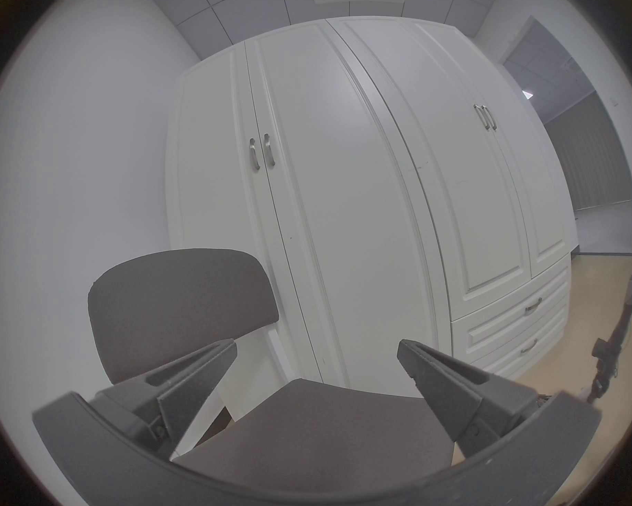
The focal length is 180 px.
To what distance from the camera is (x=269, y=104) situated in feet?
1.507

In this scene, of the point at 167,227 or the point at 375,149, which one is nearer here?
the point at 375,149

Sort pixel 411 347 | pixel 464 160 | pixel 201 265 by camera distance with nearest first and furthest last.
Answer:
pixel 411 347 → pixel 201 265 → pixel 464 160

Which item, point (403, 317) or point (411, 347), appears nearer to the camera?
point (411, 347)

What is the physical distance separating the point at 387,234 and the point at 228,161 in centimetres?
50.6

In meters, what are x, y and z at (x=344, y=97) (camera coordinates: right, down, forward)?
(0.088, -0.476, 0.435)

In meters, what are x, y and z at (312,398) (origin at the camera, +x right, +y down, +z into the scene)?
(-0.008, 0.307, 0.312)

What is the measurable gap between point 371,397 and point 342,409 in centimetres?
5.9

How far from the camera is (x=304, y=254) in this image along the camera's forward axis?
453 mm

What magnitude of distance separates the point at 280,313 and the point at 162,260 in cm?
30.9

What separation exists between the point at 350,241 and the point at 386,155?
10.12 inches

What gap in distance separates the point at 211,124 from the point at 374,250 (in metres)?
0.678

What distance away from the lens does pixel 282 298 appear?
0.460 meters

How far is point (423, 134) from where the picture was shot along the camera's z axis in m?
0.413

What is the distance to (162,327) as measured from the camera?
0.226 m

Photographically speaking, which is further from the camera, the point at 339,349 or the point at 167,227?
the point at 167,227

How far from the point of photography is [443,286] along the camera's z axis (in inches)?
16.34

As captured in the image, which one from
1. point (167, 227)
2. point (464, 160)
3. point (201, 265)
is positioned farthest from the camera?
point (167, 227)

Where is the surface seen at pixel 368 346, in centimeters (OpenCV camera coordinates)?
(14.4, 25.4, 43.8)

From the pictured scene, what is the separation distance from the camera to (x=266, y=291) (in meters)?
0.419

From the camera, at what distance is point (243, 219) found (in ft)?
1.538

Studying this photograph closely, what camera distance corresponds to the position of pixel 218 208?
47.7 centimetres

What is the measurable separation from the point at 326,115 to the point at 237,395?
946 millimetres
